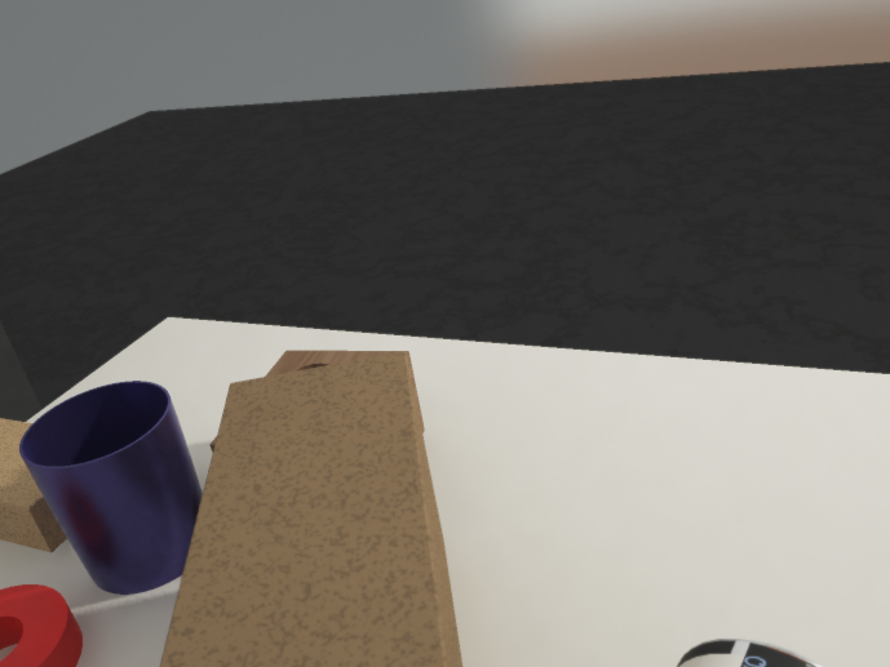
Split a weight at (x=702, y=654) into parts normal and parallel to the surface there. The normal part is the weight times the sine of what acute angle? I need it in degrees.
About 47°
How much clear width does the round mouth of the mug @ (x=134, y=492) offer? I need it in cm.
About 7.0 centimetres
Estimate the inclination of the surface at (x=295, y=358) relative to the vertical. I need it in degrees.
About 90°
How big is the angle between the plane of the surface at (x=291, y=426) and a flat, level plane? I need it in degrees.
About 0°
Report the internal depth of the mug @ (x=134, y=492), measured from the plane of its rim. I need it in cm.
About 7.8 centimetres
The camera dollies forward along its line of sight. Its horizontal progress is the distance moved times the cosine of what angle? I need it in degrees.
About 28°
